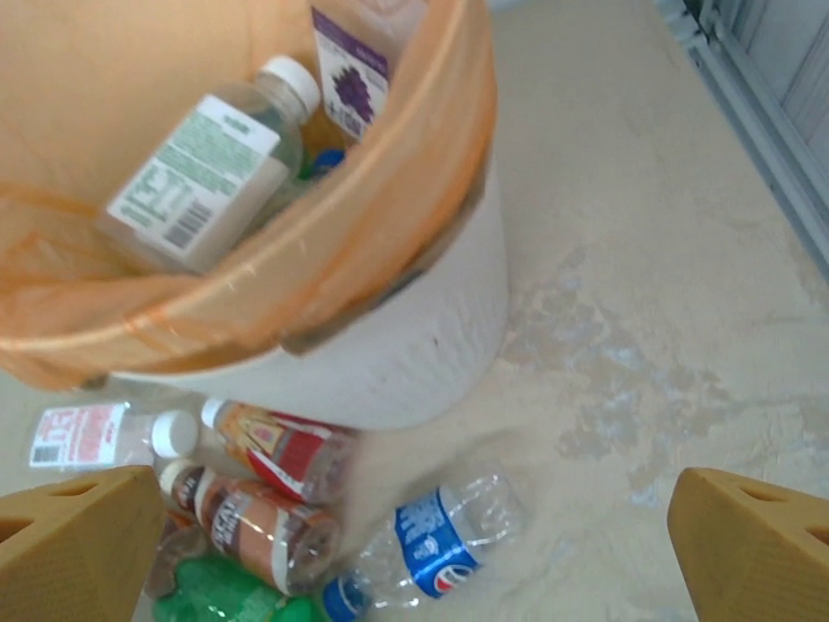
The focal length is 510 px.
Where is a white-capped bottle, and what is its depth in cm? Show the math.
Location: (214, 182)
Edge pixels: (141, 264), (311, 76)
Apparent size = sqrt((311 - 141)^2 + (264 - 76)^2) = 253 px
Actual size: about 15.5 cm
Depth = focal length * actual size / apparent size = 510 * 15.5 / 253 = 31.2 cm
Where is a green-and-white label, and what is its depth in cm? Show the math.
Location: (174, 200)
Edge pixels: (141, 237), (245, 115)
Apparent size = sqrt((245 - 141)^2 + (237 - 115)^2) = 160 px
Actual size: about 9.3 cm
Depth = focal length * actual size / apparent size = 510 * 9.3 / 160 = 29.6 cm
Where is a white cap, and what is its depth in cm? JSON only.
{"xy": [283, 68], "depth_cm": 31.6}
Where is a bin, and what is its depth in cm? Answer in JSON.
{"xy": [96, 97], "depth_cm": 30.6}
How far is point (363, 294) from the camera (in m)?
0.17
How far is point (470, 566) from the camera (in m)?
0.33
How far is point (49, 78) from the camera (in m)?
0.28
